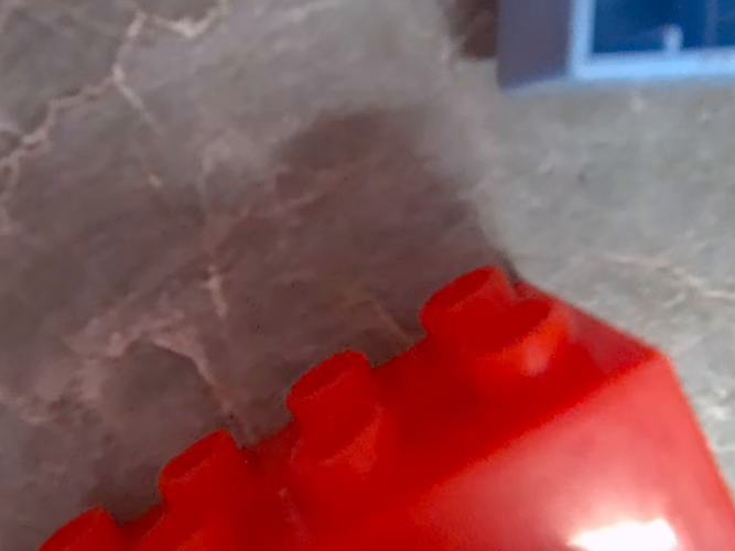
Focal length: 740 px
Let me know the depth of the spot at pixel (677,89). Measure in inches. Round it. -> Looks like 3 in.
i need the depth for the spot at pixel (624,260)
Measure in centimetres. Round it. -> Looks like 9 cm.
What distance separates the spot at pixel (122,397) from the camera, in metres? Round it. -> 0.08 m from the camera.
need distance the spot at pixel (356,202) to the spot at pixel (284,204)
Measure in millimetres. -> Close to 8 mm.
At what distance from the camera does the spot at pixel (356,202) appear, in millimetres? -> The depth is 82 mm.
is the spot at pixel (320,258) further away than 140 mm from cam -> No.
